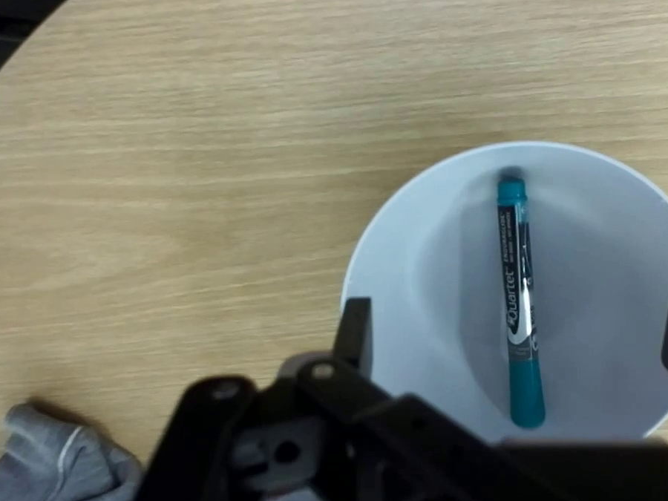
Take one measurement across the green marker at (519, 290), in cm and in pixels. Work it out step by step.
Physical span ~ 13.9 cm
Edges: (512, 176), (528, 428)
Apparent span = sqrt((528 - 512)**2 + (428 - 176)**2) = 253 px
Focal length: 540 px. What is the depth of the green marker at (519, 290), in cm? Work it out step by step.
Depth = focal length * physical span / apparent span = 540 * 13.9 / 253 = 29.7 cm
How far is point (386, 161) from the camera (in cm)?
29.6
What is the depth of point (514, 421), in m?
0.30
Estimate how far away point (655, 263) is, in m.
0.27
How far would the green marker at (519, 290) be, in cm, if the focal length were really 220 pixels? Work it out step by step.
Depth = focal length * physical span / apparent span = 220 * 13.9 / 253 = 12.1 cm
